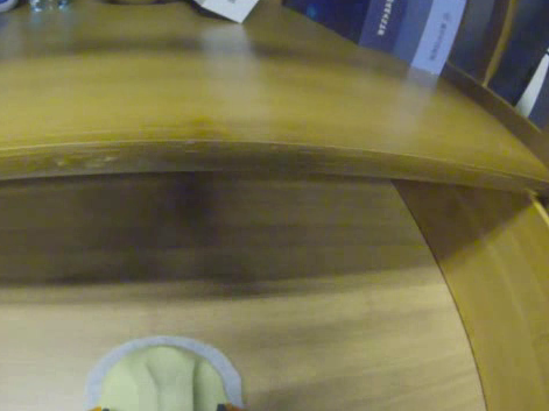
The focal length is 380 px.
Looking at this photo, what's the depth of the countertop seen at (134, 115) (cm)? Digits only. 13
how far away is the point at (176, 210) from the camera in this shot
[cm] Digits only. 26
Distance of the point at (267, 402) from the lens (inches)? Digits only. 7
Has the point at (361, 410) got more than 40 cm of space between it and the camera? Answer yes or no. No.
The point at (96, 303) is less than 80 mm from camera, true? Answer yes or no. No.
